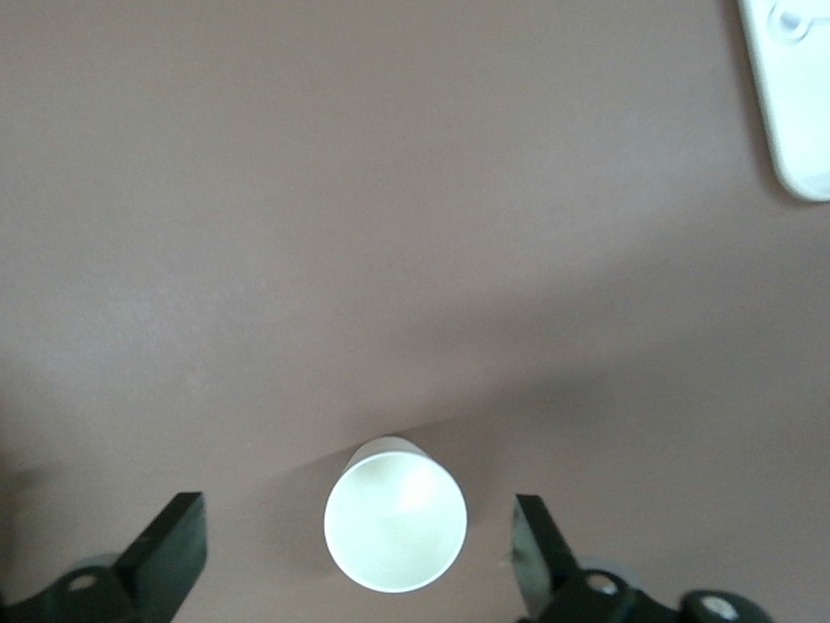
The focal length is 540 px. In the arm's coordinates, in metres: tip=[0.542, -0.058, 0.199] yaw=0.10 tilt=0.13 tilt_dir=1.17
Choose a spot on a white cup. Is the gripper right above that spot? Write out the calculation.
White cup: pixel (377, 547)
Going straight down, the gripper lands at: (360, 420)
Offset right in the picture ~ 0.009 m
Offset up in the picture ~ -0.053 m
Picture right, in the arm's axes = (cos(yaw), sin(yaw)) = (cos(0.10), sin(0.10)) = (0.995, 0.100)
Picture up, in the arm's axes = (-sin(yaw), cos(yaw)) = (-0.100, 0.995)
Move = offset right * picture right + offset up * picture up = 0.009 * (0.995, 0.100) + (-0.053) * (-0.100, 0.995) = (0.014, -0.052) m
New position = tip + move = (0.542, -0.058) + (0.014, -0.052) = (0.556, -0.110) m
Distance to move = sqrt(0.014**2 + (-0.052)**2) = 0.054 m
Lined up (within 0.02 m)? 0.054 >= 0.02, so no
